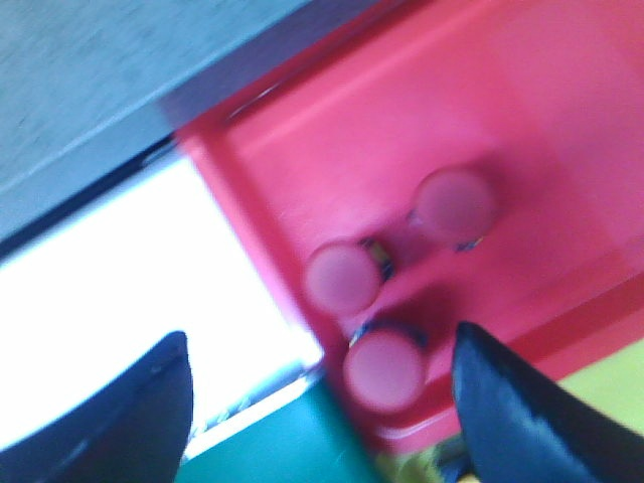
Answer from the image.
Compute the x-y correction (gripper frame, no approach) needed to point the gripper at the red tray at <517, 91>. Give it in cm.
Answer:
11.5 cm to the right; 4.4 cm up
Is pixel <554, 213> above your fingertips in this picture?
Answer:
yes
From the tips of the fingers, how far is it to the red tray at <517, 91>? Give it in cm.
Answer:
24.7 cm
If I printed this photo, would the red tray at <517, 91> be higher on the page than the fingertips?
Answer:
yes
